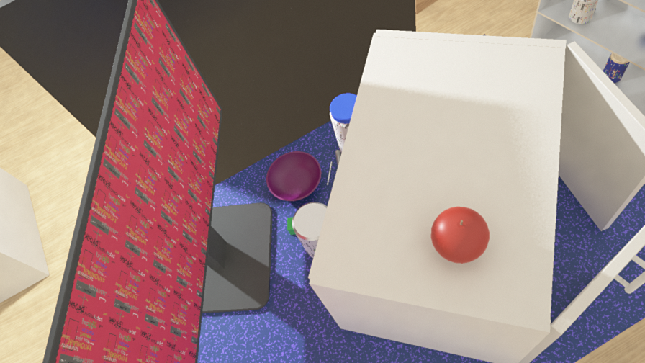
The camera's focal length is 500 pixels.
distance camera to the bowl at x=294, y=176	105.7 cm
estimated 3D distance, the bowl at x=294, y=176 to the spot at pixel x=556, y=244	51.7 cm
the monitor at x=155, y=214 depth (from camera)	70.8 cm
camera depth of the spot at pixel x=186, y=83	86.1 cm
